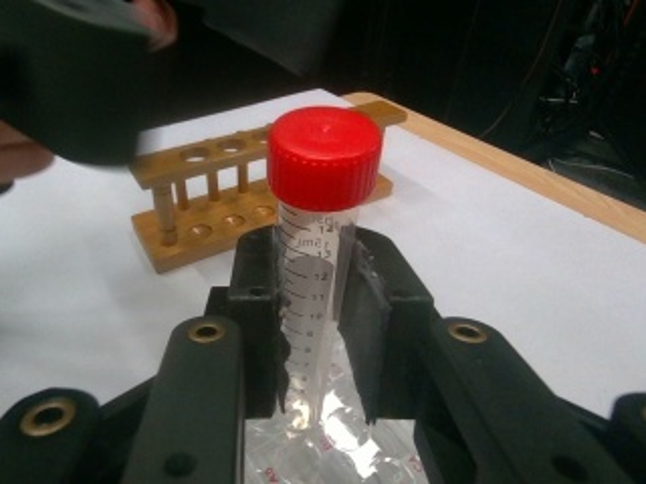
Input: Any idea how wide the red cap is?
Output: 0.017 metres
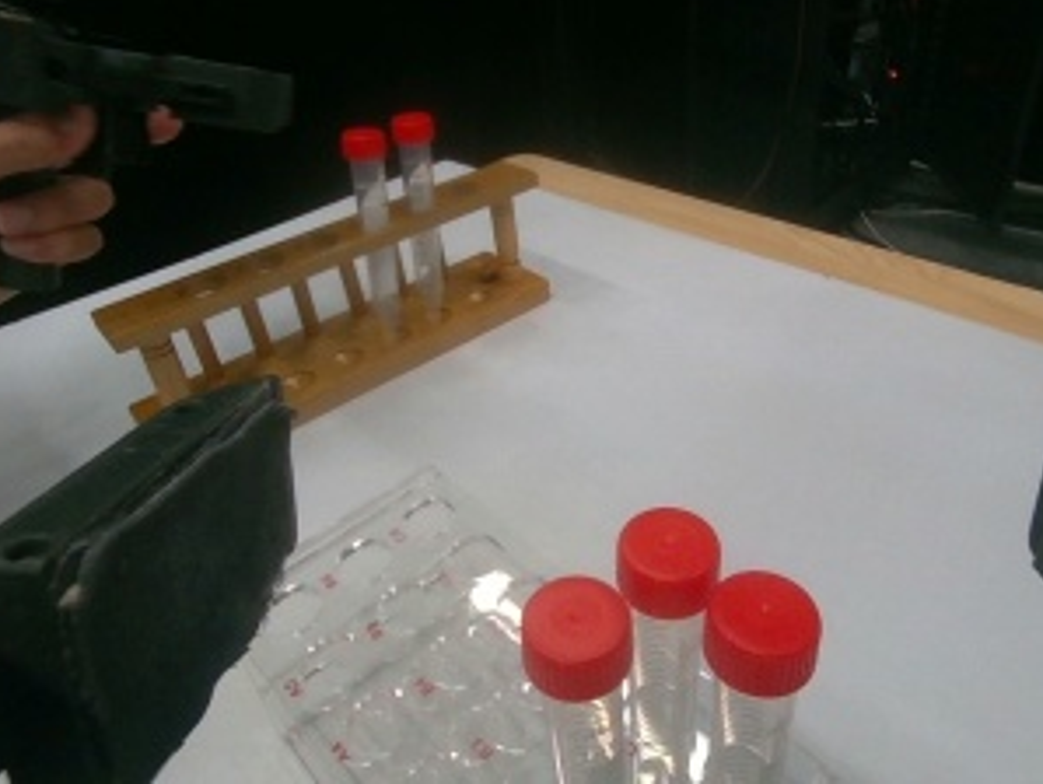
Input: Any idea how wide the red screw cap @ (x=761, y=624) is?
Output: 0.020 metres
